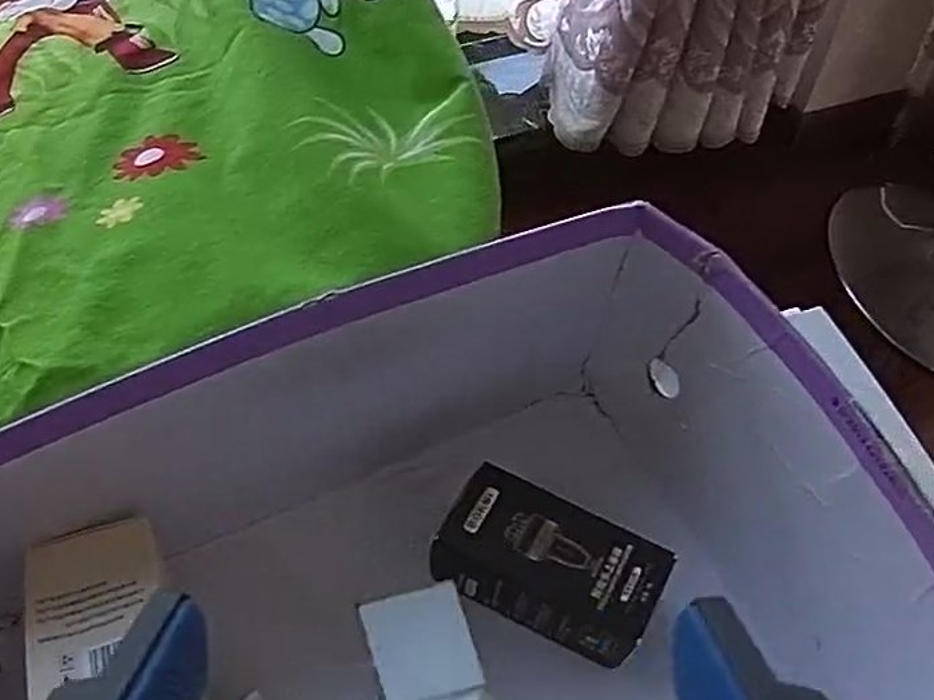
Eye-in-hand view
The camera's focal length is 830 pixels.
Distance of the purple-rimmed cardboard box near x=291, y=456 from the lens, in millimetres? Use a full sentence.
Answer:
Looking through the camera, the purple-rimmed cardboard box near x=291, y=456 is about 305 millimetres away.
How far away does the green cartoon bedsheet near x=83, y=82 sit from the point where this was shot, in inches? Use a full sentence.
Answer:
The green cartoon bedsheet near x=83, y=82 appears at a camera distance of 13.3 inches.
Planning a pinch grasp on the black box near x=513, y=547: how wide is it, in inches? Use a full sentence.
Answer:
The span of the black box near x=513, y=547 from edge to edge is 1.9 inches.
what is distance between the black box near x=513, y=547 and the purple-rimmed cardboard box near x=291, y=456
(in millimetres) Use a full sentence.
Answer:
Taking depth into account, the black box near x=513, y=547 and the purple-rimmed cardboard box near x=291, y=456 are 89 millimetres apart.
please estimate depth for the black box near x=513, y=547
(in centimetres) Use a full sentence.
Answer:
From where the picture was taken, the black box near x=513, y=547 is about 29.0 centimetres away.
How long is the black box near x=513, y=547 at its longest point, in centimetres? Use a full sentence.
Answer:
Along its longest axis, the black box near x=513, y=547 measures 8.2 centimetres.
